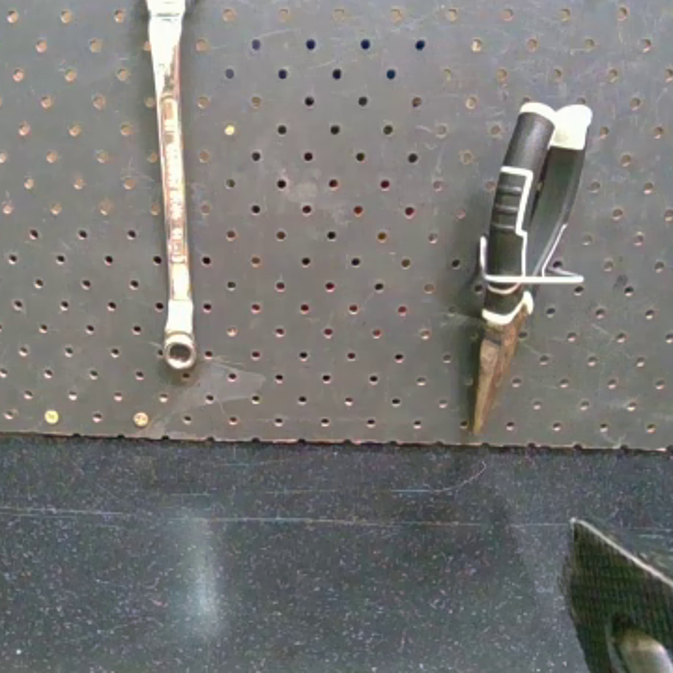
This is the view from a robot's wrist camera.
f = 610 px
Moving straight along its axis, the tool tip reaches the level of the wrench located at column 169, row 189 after 23.0cm.
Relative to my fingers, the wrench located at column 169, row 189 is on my left.
